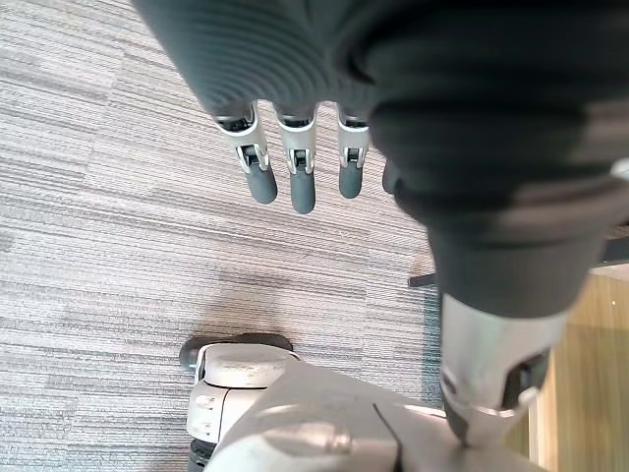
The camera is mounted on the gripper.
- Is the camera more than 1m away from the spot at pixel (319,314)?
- No
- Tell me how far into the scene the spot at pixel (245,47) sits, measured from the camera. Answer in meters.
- I'd say 0.065m.
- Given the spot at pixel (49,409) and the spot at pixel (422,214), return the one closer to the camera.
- The spot at pixel (422,214) is closest.
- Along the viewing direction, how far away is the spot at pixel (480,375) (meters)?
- Depth: 0.067m.
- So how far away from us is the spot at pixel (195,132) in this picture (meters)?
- The depth is 0.574m.
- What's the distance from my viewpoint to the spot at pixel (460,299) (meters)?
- 0.063m or so.
